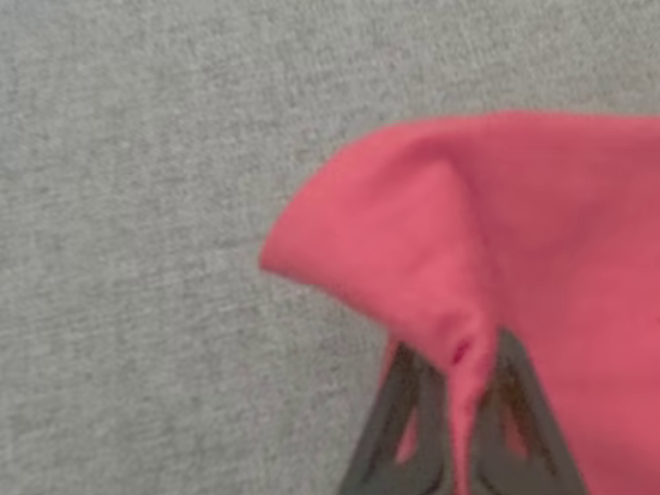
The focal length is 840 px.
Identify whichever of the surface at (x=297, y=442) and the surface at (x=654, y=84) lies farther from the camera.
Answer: the surface at (x=654, y=84)
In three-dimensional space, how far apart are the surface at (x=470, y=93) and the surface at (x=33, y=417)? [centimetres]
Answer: 9.0cm
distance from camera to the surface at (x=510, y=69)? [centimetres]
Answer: 15.4cm
